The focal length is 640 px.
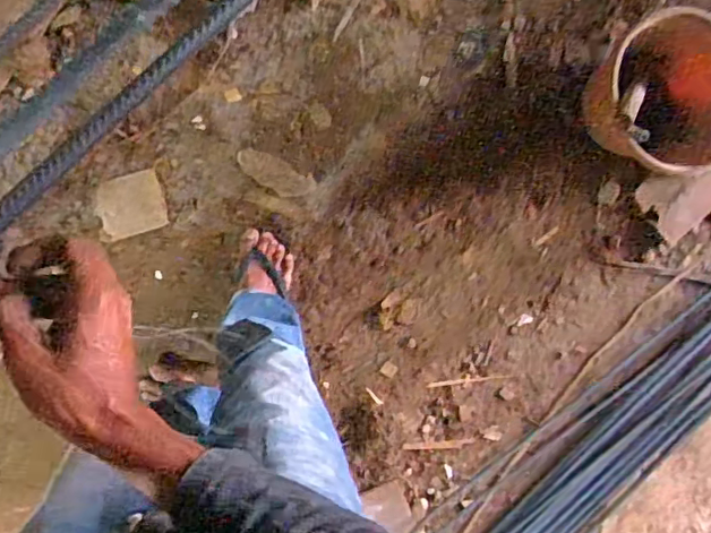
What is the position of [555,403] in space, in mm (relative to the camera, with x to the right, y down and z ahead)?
(390, 267, 1286)

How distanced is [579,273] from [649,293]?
0.14m

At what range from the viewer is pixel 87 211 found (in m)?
1.23

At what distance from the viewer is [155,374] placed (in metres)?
1.21

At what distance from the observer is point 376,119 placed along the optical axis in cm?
124.7

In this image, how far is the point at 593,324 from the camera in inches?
50.41

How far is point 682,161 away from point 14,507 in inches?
56.30

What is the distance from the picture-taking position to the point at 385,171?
126.0 centimetres

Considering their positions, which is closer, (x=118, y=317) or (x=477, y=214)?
(x=118, y=317)

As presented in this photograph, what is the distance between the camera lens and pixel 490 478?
1.30 m

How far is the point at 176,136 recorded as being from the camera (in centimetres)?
122.7

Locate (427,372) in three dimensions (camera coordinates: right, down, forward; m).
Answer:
(0.142, 0.211, 1.290)

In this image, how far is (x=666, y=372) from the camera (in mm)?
1278

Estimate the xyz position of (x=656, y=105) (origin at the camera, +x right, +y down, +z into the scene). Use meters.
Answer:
(0.571, -0.307, 1.242)

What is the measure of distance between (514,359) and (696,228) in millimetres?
449

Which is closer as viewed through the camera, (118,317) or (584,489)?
(118,317)

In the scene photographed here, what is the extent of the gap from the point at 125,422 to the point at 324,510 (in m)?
0.13

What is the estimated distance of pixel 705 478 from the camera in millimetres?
1365

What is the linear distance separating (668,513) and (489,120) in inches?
34.70

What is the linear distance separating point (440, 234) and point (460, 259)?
0.06m
